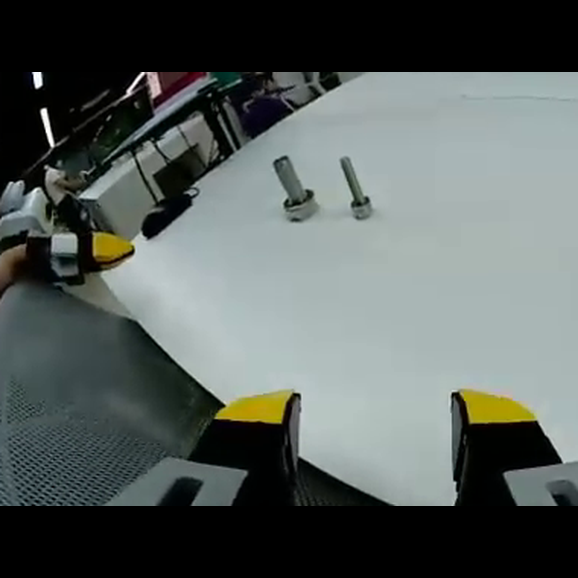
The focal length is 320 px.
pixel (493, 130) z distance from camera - 30.8 centimeters
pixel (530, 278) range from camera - 16.2 centimeters
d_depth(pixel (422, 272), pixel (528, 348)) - 7.6 centimeters
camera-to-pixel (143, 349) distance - 30.8 centimeters
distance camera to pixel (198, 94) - 61.4 centimeters
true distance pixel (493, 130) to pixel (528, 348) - 31.7 centimeters
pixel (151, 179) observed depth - 185.4 centimeters
